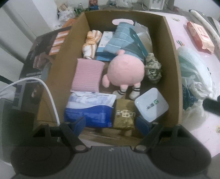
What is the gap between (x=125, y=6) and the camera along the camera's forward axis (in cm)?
113.0

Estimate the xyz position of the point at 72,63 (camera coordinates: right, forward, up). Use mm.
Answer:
(-115, 277, 92)

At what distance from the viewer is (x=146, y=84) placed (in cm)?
28.4

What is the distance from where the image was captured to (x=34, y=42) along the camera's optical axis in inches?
19.87

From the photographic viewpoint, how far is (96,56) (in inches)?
12.99

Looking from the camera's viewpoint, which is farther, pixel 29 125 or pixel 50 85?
pixel 29 125

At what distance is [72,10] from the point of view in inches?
41.30

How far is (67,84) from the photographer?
26.8cm

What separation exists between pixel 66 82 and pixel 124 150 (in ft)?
0.827

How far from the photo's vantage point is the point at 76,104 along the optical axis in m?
0.248

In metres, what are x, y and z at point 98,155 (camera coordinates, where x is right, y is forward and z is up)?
(-0.008, 0.054, -0.037)

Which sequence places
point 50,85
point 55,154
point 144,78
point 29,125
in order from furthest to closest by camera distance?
point 29,125
point 144,78
point 50,85
point 55,154

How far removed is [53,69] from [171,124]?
0.281 m

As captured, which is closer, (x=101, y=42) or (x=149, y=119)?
(x=149, y=119)

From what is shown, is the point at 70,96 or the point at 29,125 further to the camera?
the point at 29,125

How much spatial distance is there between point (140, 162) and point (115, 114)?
0.209 m

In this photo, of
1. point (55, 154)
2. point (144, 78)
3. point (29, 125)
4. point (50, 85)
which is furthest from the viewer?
point (29, 125)

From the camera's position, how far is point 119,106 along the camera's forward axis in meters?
0.258

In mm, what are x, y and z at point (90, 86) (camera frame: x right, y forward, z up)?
(-56, 281, 21)

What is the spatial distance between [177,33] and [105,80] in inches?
16.67

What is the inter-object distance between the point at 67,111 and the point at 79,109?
37mm

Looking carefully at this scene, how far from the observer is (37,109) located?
1.176 ft
